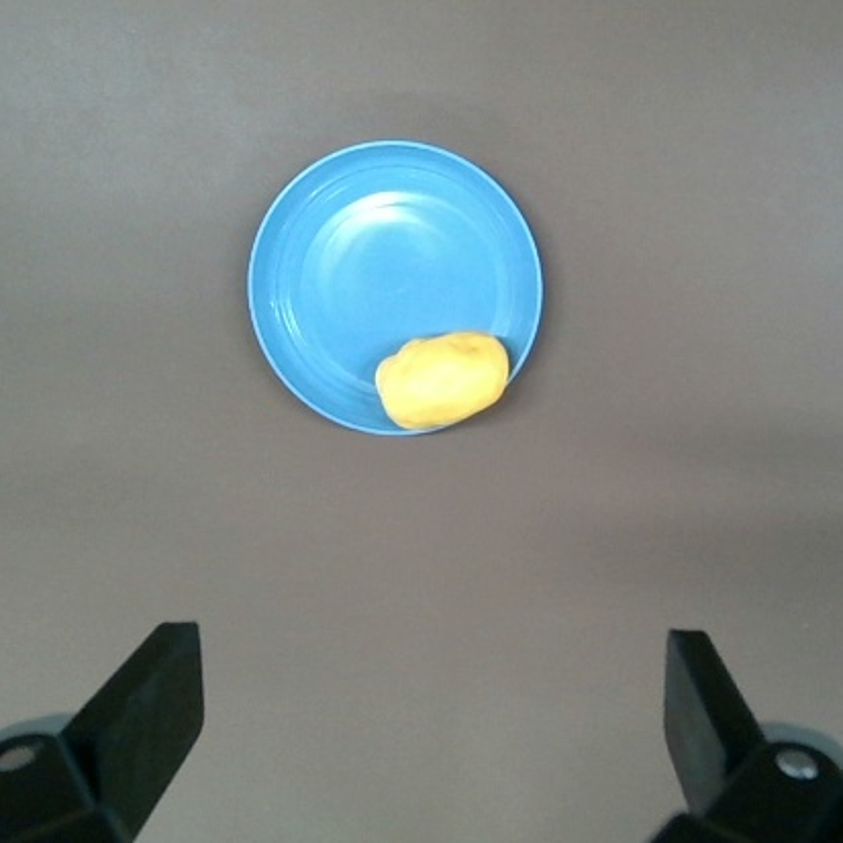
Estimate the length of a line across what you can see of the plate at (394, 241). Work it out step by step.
Physical size ≈ 20.0 cm
Opposite edges: (268, 356), (517, 208)
Size in pixels = √((517 - 268)² + (356 - 208)²) = 290 px
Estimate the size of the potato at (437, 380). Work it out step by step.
Physical size ≈ 8.7 cm
Opposite edges: (377, 391), (506, 369)
Size in pixels = √((506 - 377)² + (391 - 369)²) = 131 px
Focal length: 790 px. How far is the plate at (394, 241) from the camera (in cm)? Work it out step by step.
Distance = focal length · physical size / size in pixels = 790 · 20.0 / 290 = 54.5 cm
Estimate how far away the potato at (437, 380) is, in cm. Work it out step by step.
Distance = focal length · physical size / size in pixels = 790 · 8.7 / 131 = 52.5 cm
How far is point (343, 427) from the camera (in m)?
0.576
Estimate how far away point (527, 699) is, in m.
0.605
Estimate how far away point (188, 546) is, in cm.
58.9
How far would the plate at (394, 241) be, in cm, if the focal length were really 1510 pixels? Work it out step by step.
Distance = focal length · physical size / size in pixels = 1510 · 20.0 / 290 = 104.1 cm
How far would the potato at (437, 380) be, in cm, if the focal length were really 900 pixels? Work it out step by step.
Distance = focal length · physical size / size in pixels = 900 · 8.7 / 131 = 59.8 cm
